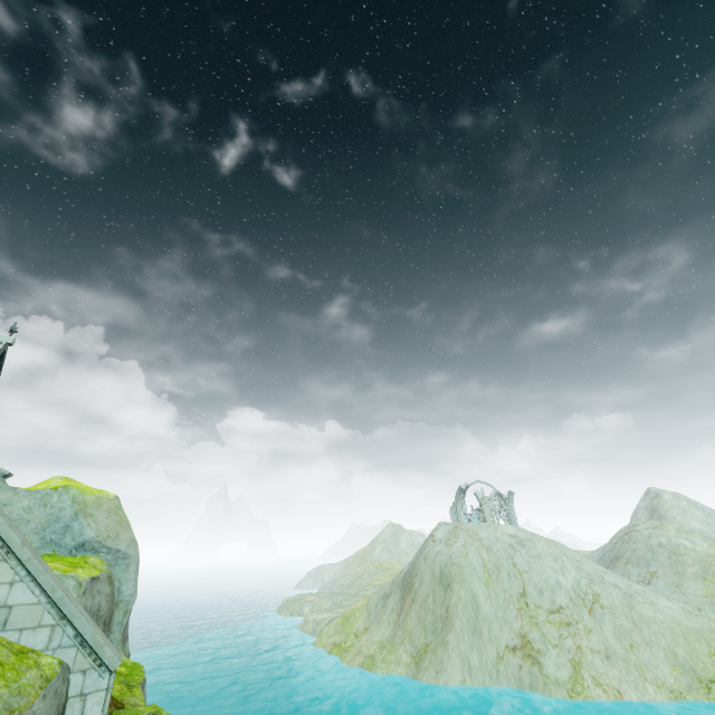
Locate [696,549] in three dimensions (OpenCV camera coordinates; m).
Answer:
(24.70, 13.96, 26.05)

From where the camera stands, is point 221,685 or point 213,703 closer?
point 213,703

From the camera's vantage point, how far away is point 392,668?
76.8ft

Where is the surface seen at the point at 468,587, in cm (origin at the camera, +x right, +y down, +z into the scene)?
(743, 1534, 2389)

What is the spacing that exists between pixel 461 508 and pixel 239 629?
1463 inches

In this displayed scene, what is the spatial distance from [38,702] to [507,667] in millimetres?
23770

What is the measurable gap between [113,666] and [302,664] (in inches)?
1192

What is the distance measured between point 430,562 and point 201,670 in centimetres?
2582

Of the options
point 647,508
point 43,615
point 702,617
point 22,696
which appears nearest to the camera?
point 22,696

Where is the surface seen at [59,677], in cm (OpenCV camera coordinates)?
(-534, 574, 641)

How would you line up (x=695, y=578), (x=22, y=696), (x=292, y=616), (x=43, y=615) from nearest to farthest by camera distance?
(x=22, y=696) → (x=43, y=615) → (x=695, y=578) → (x=292, y=616)

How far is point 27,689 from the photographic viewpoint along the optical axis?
5809mm

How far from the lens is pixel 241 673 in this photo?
32.7 meters

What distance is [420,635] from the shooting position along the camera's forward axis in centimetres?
2425

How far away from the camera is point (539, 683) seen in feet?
63.7

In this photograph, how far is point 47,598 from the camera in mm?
7047

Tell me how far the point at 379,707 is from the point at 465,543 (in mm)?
11137

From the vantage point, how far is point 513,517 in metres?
53.0

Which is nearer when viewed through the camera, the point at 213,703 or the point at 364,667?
the point at 364,667

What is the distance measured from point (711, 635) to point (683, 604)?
212 centimetres

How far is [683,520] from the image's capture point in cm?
5900

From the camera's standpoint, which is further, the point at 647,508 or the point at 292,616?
the point at 647,508

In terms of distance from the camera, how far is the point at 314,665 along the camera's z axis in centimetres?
2775
